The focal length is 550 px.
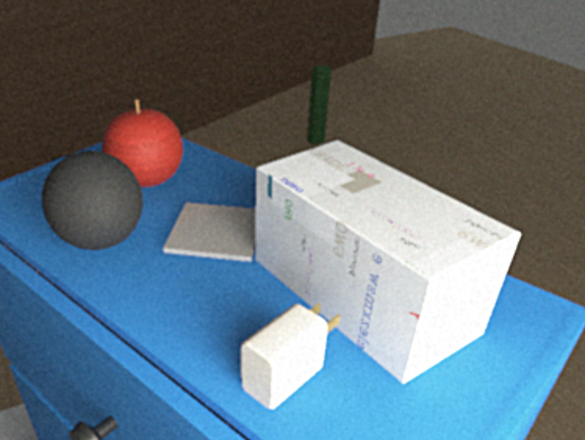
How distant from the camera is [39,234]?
1.262 feet

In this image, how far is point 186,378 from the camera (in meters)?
0.28

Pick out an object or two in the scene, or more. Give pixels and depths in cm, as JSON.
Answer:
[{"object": "ball", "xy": [91, 201], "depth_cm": 33.1}, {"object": "tile", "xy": [215, 232], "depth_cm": 39.1}, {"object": "charger", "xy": [285, 354], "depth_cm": 25.3}, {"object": "box", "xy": [380, 254], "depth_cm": 27.1}]

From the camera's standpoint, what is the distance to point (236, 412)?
26.5 centimetres

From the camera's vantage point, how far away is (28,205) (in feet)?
1.37

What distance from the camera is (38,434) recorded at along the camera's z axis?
0.55 metres

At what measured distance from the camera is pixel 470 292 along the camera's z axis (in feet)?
0.93

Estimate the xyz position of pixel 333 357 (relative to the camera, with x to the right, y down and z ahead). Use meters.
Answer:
(0.022, 0.076, 0.301)

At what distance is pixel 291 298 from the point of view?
0.34 meters

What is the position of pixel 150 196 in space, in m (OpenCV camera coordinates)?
(-0.115, -0.019, 0.436)

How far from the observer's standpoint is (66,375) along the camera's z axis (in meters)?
0.38
